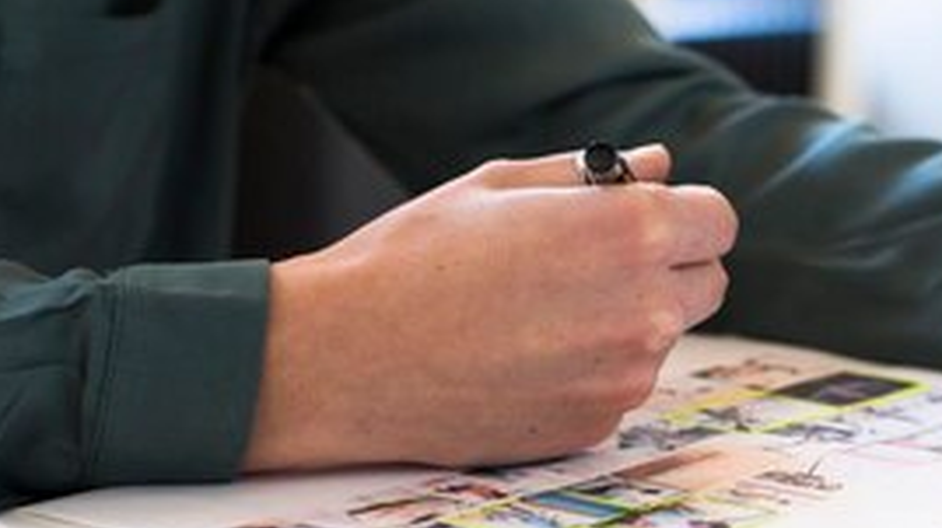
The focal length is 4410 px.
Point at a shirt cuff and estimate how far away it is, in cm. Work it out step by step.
Location: (176, 372)
Edge pixels: (138, 484), (215, 264)
Apparent size = √((215 − 138)² + (484 − 264)²) = 233 px
Real size ≈ 6.5 cm
Depth = focal length × real size ÷ apparent size = 4410 × 6.5 ÷ 233 = 123.0 cm
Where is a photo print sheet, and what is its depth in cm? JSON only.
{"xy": [677, 494], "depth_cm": 122.7}
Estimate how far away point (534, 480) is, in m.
1.25
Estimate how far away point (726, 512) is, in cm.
120.7
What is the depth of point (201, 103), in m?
1.62
